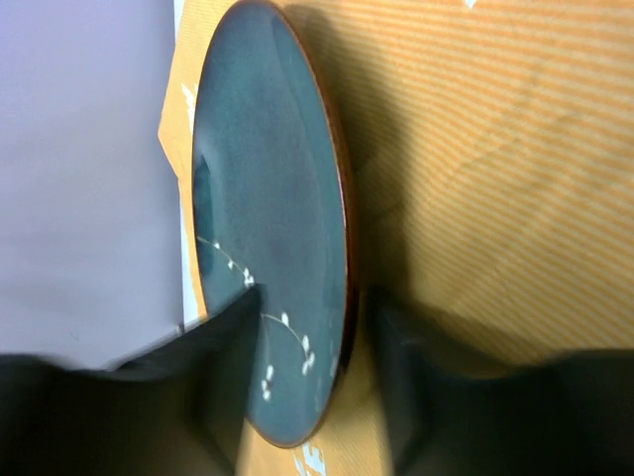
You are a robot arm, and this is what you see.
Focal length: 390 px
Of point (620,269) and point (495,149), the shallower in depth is point (620,269).
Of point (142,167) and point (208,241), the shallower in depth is point (208,241).
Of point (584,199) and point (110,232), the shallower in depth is point (584,199).
